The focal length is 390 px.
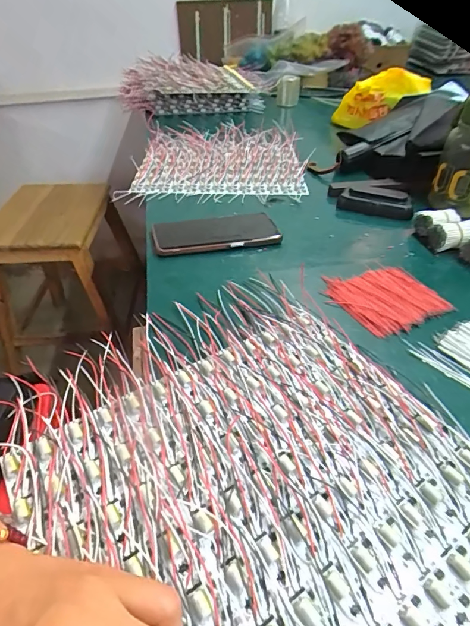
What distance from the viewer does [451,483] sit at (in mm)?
263

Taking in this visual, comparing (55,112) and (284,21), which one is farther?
(55,112)

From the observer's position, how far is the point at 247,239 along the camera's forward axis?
495 millimetres

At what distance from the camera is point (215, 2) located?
963 millimetres

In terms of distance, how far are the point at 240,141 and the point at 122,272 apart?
3.109 ft

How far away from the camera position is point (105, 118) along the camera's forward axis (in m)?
1.170

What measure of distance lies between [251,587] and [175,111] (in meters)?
0.987

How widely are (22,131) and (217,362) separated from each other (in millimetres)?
1333

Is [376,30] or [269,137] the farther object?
[376,30]

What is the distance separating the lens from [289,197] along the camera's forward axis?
60.0 centimetres

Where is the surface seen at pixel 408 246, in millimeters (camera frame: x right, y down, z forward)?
(225, -87, 500)

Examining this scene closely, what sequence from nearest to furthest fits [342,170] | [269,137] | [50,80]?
[342,170]
[269,137]
[50,80]

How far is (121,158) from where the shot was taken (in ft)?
4.072

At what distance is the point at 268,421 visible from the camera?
295mm

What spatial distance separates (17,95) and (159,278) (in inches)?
45.68

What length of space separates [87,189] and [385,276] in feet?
3.188

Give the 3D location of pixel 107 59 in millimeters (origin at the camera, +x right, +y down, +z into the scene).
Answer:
(-338, -675, 1025)

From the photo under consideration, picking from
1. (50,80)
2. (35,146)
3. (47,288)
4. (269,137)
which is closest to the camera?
(269,137)

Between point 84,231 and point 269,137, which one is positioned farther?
point 84,231

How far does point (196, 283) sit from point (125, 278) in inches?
47.76

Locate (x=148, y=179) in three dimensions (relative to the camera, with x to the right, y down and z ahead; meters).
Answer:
(-0.145, -0.225, 0.646)

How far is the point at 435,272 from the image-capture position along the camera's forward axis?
0.490m

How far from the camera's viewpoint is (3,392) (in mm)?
713
